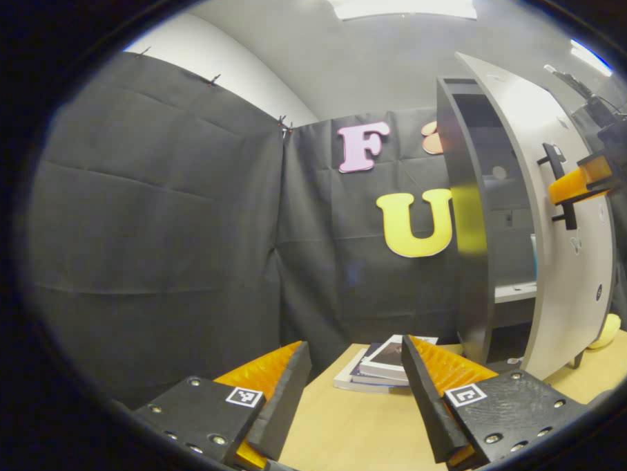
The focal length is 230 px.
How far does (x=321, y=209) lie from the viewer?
109.3 centimetres

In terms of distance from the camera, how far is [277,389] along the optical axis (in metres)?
0.083

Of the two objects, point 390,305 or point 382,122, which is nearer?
point 390,305

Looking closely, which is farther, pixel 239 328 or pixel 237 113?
pixel 237 113

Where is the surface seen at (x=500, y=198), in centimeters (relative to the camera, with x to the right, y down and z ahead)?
(63.8, -14.8, 55.2)

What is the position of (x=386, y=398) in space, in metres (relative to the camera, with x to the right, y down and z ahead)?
(0.175, 0.528, 0.439)

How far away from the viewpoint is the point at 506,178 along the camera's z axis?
0.542 meters

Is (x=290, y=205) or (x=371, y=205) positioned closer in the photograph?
(x=371, y=205)

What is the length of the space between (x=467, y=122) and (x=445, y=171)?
342 mm

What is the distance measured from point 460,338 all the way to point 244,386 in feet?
2.517

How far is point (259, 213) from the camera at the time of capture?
1.060 metres

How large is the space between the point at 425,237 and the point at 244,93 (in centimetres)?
177.8

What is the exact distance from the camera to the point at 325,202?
1098 mm

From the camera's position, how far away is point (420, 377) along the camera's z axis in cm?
8.0

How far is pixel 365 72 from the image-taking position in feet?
5.698

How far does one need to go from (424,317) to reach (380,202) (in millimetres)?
641

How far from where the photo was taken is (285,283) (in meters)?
1.075

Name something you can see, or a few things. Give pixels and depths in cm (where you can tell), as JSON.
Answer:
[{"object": "wooden table", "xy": [355, 425]}, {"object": "grey cabinet", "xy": [465, 210], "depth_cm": 48.7}]
